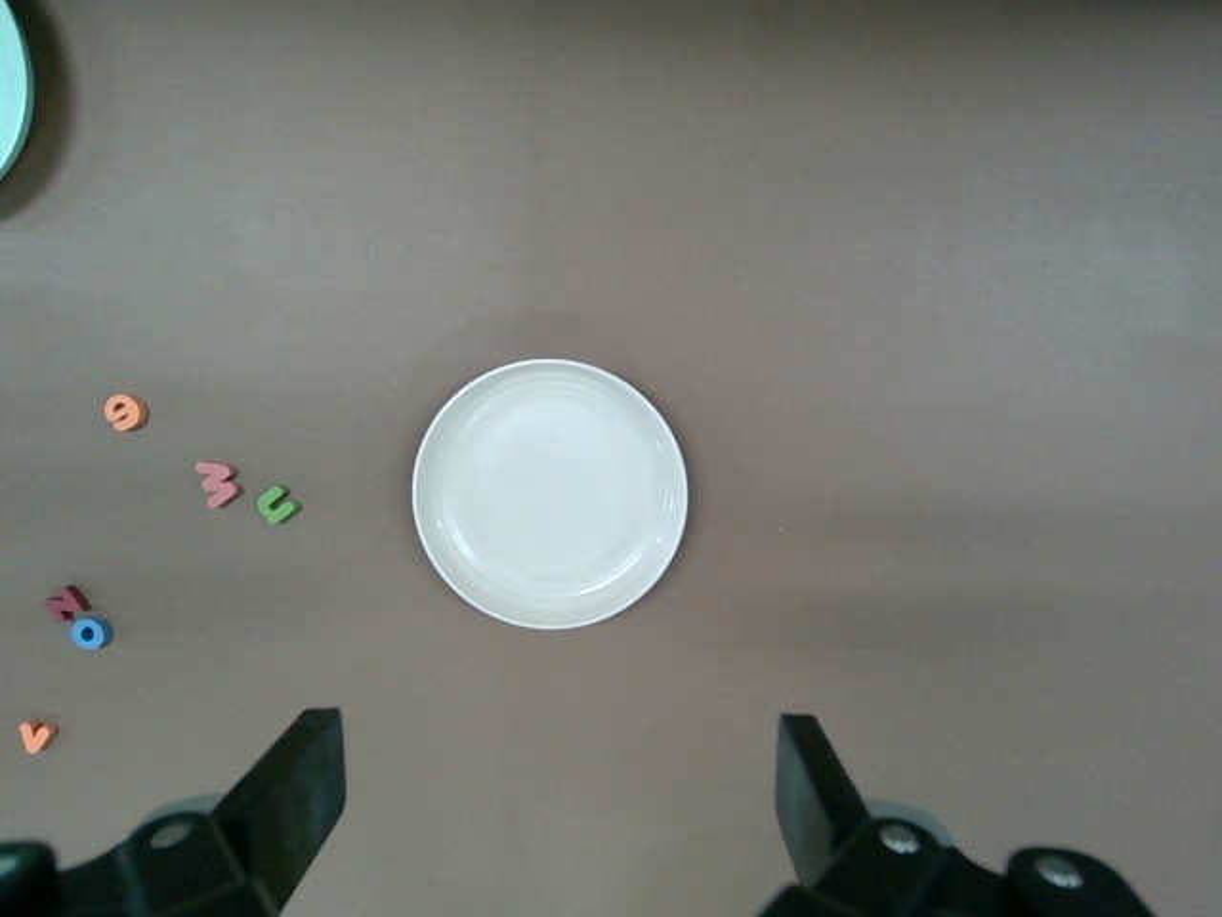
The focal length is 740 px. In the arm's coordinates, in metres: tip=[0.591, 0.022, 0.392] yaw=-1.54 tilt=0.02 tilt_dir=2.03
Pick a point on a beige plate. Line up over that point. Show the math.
Beige plate: at (550, 491)
Going straight down, the gripper lands at: (606, 477)
Offset right in the picture ≈ -0.041 m
Offset up in the picture ≈ -0.011 m
Picture right, in the arm's axes = (cos(yaw), sin(yaw)) = (cos(-1.54), sin(-1.54)) = (0.031, -1.000)
Picture up, in the arm's axes = (-sin(yaw), cos(yaw)) = (1.000, 0.031)
Move = offset right × picture right + offset up × picture up = -0.041 × (0.031, -1.000) + (-0.011) × (1.000, 0.031) = (-0.012, 0.041) m
New position = tip + move = (0.591, 0.022) + (-0.012, 0.041) = (0.579, 0.063) m
Length of the move = √((-0.012)² + 0.041²) = 0.043 m
Lined up already (within 0.02 m)? 0.043 ≥ 0.02, so no
